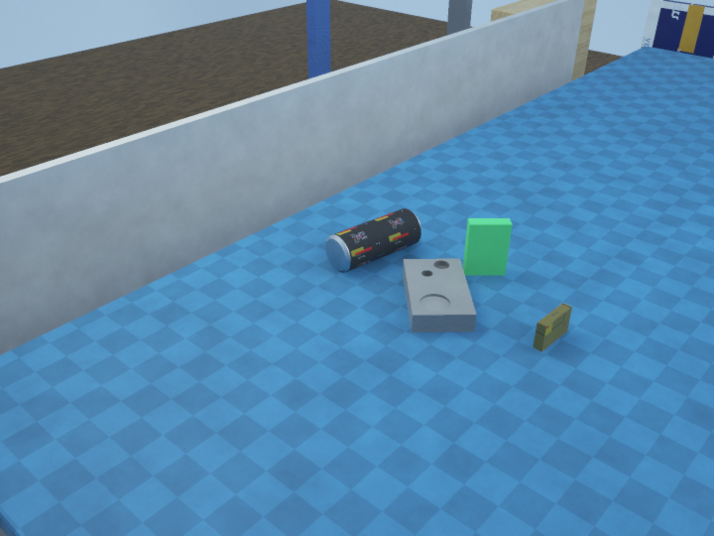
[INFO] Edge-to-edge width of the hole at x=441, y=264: 2.1 centimetres
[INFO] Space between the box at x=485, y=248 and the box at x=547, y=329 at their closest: 12.3 centimetres
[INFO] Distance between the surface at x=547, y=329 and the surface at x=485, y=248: 16.7 centimetres
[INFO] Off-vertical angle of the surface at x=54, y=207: 0 degrees
